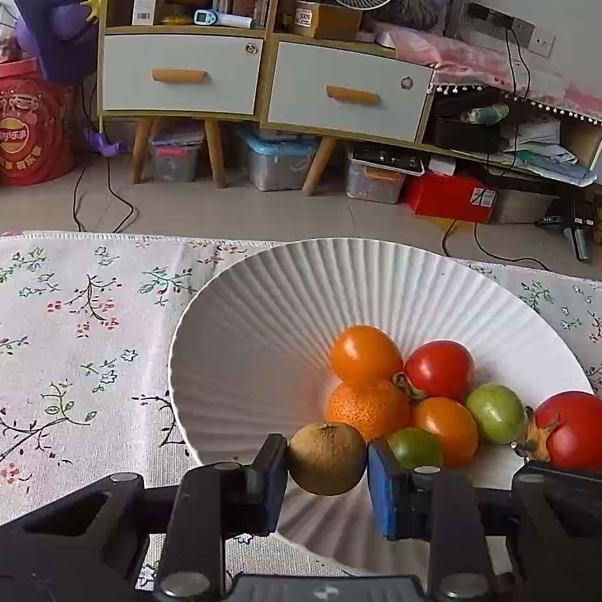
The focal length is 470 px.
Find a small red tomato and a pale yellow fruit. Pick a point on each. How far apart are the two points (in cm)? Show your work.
Small red tomato: pixel (440, 369), depth ≈ 22.3 cm
Pale yellow fruit: pixel (327, 460), depth ≈ 14.1 cm
Offset across the image ≈ 5.9 cm
Depth offset = 22.3 − 14.1 = 8.2 cm
Straight-line distance = √(offset across the image² + depth offset²) = √(5.9² + 8.2²) = 10.1 cm
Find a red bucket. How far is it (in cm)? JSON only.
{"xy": [31, 111], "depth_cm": 89.8}
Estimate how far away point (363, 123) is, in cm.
102.3
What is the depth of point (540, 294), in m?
0.362
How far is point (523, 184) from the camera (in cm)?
118.8
